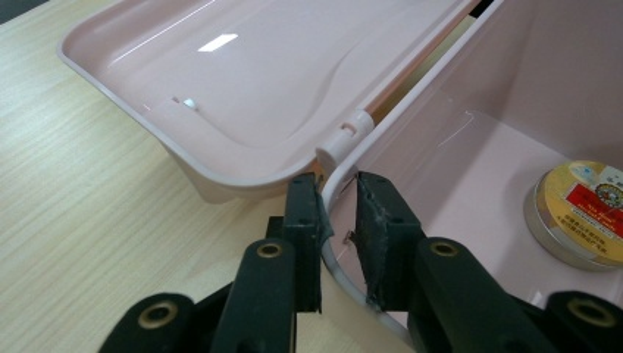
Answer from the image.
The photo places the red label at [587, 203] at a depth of 208 millimetres.
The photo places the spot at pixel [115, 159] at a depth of 250 millimetres.
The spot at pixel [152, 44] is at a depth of 212 millimetres.
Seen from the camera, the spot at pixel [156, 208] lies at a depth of 230 millimetres.
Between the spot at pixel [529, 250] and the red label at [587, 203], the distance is 47 millimetres.
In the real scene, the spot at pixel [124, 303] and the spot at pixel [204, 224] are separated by 68 millimetres, point to point.
